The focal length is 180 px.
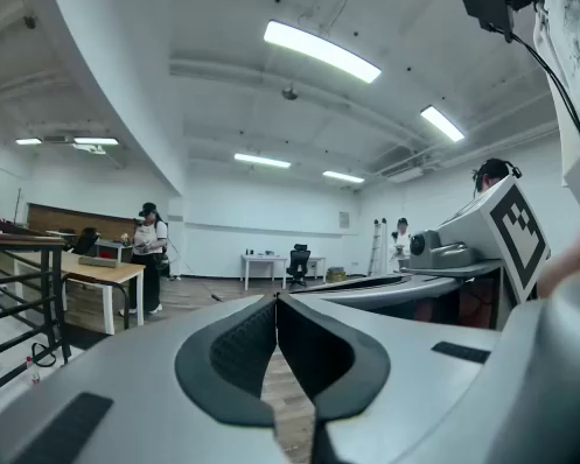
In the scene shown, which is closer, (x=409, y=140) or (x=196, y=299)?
(x=196, y=299)

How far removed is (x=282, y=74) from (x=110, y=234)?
5.535m

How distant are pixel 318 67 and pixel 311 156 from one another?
233.3cm

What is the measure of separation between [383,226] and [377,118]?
3329 millimetres

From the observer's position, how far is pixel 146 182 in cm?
380.6

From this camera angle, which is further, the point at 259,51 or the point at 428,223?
the point at 428,223

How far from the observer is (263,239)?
16.649 feet

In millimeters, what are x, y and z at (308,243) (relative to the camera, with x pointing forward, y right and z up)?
(5598, 586, -352)

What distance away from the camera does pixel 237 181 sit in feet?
15.462

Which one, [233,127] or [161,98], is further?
[233,127]

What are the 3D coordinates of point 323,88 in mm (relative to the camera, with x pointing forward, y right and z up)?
(2290, 599, 2275)

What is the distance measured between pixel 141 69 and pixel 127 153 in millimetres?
3875

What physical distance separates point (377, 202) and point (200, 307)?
18.407ft

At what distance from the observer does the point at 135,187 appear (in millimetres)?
3693

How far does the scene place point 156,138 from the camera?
1.910 metres

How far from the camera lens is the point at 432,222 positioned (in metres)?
3.850

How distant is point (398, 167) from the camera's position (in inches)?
167.36

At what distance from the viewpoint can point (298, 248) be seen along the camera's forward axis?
4.280 meters

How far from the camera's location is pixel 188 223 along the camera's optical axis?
428.4cm

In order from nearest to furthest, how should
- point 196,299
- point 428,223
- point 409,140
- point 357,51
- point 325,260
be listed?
point 357,51, point 196,299, point 409,140, point 428,223, point 325,260

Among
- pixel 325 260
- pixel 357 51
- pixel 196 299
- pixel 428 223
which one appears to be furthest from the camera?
pixel 325 260

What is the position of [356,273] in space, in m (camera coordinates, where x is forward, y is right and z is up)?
(6.063, 2.299, -1.456)

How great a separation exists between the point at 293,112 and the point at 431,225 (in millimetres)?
4150
